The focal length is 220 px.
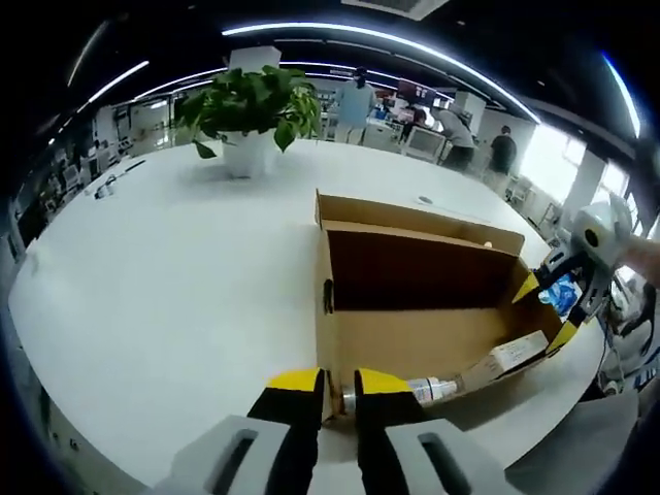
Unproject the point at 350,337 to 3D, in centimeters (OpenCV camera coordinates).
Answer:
(1.0, 7.2, 21.8)

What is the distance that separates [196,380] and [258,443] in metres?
0.163

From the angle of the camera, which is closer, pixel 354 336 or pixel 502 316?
pixel 354 336

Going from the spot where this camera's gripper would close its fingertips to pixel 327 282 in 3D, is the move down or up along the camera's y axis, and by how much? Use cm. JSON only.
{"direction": "up", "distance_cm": 4.1}

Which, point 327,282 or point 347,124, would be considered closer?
point 327,282

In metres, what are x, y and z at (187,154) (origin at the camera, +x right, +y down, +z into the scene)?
(-0.644, -0.481, 0.649)

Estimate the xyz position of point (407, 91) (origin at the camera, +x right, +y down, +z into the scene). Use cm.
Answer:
(94.0, -246.9, 216.4)

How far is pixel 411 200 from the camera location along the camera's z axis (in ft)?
1.723

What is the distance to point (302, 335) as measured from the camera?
21.5 centimetres

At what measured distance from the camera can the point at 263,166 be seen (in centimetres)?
48.5

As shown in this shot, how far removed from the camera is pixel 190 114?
0.910 feet

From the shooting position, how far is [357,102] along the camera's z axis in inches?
80.72

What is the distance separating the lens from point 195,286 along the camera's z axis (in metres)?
0.231

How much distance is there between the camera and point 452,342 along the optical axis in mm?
229

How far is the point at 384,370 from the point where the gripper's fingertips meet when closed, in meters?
0.098

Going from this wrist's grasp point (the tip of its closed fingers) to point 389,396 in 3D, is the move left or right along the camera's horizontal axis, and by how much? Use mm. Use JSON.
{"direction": "right", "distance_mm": 24}

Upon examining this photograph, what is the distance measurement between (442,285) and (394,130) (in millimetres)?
2972

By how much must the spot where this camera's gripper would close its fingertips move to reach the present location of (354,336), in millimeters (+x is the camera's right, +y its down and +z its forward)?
(17, 21, 95)

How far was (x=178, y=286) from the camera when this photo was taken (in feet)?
0.736

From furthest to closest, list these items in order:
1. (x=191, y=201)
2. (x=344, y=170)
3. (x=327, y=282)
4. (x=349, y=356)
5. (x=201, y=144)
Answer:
(x=344, y=170)
(x=201, y=144)
(x=191, y=201)
(x=349, y=356)
(x=327, y=282)

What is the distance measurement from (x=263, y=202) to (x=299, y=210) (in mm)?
80

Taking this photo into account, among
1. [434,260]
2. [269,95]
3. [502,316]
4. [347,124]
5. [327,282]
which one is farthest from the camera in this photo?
[347,124]

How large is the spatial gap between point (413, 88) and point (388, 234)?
328.7cm

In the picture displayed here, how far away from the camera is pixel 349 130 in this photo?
2.344 metres

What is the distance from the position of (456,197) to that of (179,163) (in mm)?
997

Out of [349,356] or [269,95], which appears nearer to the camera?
[349,356]

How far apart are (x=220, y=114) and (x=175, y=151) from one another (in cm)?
70.0
